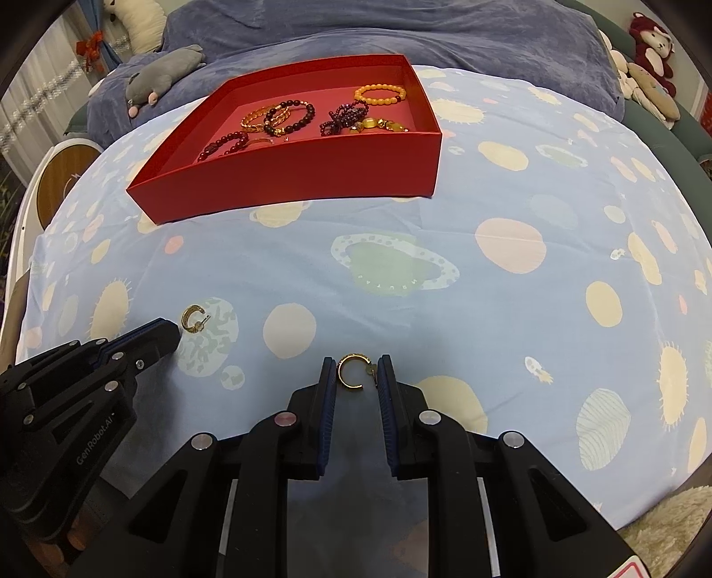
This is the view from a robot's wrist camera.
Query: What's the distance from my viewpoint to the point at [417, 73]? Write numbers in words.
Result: Thirty-one centimetres
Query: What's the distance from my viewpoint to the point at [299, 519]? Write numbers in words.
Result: Ten centimetres
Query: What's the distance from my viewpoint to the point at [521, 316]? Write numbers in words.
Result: Thirteen centimetres
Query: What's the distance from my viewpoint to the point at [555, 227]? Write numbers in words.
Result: Sixteen centimetres
